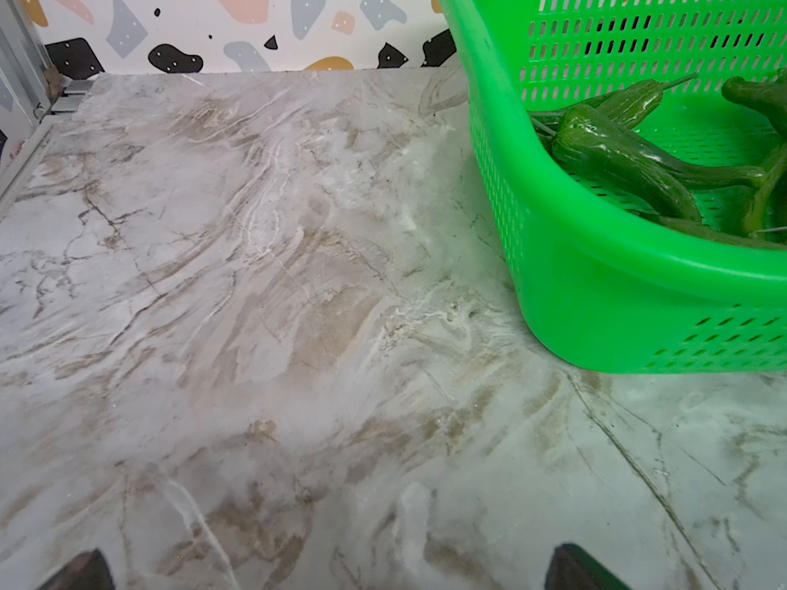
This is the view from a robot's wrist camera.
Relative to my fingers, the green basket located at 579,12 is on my right.
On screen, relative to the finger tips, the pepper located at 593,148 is higher.
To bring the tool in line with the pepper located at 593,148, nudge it right.
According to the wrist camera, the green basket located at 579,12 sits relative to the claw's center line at 0.119 m up.
